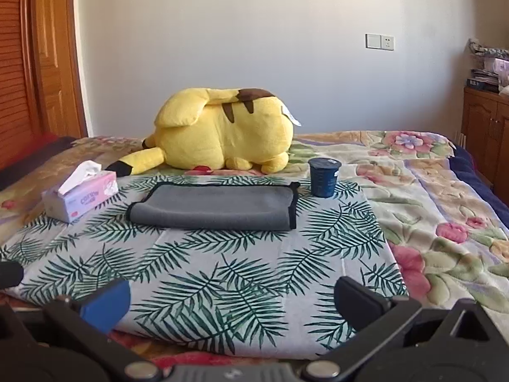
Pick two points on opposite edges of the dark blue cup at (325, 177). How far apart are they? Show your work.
Actual size ≈ 7.8 cm
Endpoints: (325, 157), (325, 197)
Size in pixels = 197 - 157 = 40 px
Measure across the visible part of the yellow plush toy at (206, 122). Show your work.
Actual size ≈ 20.8 cm
Endpoints: (206, 88), (207, 166)
Size in pixels = sqrt((207 - 206)^2 + (166 - 88)^2) = 78 px
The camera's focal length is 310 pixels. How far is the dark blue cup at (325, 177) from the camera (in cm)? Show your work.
Distance from the camera = focal length * actual size / size in pixels = 310 * 7.8 / 40 = 60.5 cm
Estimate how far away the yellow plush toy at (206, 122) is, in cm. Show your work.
Distance from the camera = focal length * actual size / size in pixels = 310 * 20.8 / 78 = 82.7 cm
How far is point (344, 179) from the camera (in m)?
0.716
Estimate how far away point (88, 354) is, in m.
0.062
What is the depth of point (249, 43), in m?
1.547
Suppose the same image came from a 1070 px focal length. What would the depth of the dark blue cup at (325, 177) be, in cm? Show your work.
Distance from the camera = focal length * actual size / size in pixels = 1070 * 7.8 / 40 = 208.7 cm
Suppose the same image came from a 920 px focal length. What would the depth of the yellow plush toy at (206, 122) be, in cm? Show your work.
Distance from the camera = focal length * actual size / size in pixels = 920 * 20.8 / 78 = 245.3 cm
